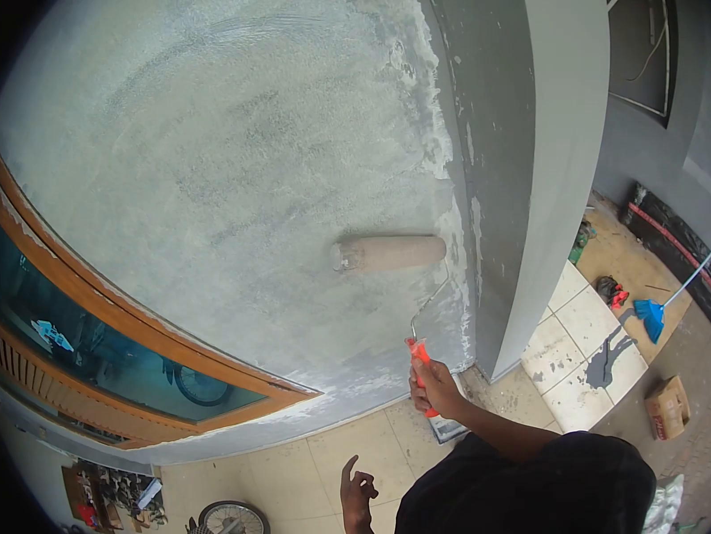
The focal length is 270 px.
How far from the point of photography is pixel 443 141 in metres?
0.39

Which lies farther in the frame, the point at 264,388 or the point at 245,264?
the point at 264,388

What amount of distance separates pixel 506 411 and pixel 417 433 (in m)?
0.52

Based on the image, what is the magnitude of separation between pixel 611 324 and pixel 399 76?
1.92 meters

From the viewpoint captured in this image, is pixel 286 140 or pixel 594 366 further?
pixel 594 366

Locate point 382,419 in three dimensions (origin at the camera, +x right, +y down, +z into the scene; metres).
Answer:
(0.138, 0.891, 1.421)

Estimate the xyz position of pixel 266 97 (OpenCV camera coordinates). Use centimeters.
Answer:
(-11.4, -20.5, 27.5)

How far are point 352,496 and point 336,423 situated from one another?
1.17 m

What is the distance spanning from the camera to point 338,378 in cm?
93.1

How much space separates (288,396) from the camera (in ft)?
3.05

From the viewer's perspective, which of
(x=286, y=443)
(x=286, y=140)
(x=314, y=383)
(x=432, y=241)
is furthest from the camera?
(x=286, y=443)

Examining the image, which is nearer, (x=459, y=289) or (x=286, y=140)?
(x=286, y=140)

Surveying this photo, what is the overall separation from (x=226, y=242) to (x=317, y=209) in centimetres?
15.7

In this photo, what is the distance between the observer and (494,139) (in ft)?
1.02

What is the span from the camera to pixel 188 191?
322 mm

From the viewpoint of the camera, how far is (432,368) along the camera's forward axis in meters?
0.45

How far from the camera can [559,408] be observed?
1082 mm

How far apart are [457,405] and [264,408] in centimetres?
85.9

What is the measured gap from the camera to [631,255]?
1.26 m

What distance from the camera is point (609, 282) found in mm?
1233

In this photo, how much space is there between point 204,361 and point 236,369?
0.10m

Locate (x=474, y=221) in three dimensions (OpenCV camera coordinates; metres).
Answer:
(0.243, -0.095, 0.519)

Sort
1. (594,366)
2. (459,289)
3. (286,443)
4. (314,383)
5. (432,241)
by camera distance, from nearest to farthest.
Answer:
(432,241) < (459,289) < (314,383) < (594,366) < (286,443)
